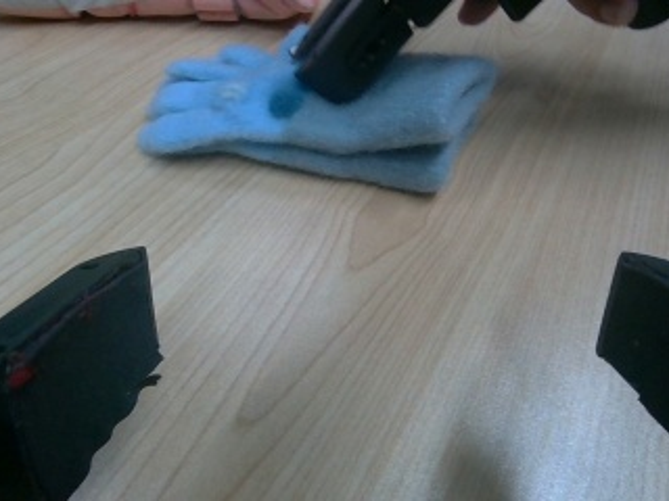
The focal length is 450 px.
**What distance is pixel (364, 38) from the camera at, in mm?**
Roughly 155 mm from the viewpoint.

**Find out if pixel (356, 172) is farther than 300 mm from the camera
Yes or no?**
No.

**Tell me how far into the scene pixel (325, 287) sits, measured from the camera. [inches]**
Estimated at 5.6 in.

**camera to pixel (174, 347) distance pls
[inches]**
Somewhere near 5.0 in.

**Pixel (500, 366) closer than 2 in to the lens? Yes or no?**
No.

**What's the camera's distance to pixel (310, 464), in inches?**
I'd estimate 4.2 in.

